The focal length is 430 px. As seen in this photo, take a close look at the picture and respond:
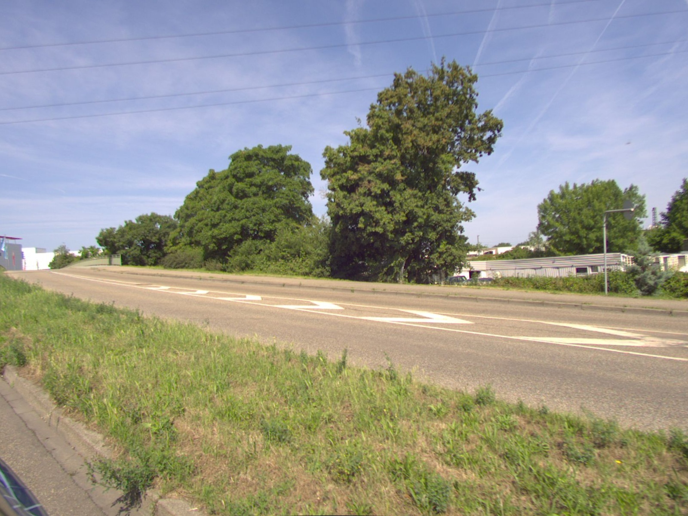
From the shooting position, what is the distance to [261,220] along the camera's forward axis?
31840 millimetres

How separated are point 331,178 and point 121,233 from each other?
35005 millimetres

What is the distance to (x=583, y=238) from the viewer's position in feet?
149

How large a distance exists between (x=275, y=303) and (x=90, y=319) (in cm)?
516

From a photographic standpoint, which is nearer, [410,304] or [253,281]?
[410,304]

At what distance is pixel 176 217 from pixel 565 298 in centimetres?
3807

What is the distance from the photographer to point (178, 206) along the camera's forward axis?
39756 mm

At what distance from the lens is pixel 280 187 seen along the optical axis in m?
34.6

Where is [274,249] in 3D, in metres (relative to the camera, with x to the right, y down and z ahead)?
(-4.35, -0.56, 27.00)

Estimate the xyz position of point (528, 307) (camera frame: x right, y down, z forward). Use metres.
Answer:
(5.29, 1.37, 12.42)

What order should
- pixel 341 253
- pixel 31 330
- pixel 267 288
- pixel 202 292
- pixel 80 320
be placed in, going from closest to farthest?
pixel 31 330, pixel 80 320, pixel 202 292, pixel 267 288, pixel 341 253

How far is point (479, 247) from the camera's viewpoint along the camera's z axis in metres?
22.0

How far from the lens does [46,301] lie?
34.4ft

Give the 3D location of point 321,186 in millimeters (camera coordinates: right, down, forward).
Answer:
(-1064, -3337, 20674)

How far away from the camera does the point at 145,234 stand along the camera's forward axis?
161 ft

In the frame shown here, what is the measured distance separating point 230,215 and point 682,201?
7713 cm

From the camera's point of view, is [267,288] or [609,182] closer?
[267,288]

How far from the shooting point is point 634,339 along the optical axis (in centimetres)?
716

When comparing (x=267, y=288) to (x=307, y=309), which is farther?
(x=267, y=288)

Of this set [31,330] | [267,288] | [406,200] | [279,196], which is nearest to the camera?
[31,330]

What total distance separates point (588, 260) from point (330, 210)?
3023 centimetres

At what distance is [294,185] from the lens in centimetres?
3343

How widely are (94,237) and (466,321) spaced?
163 feet
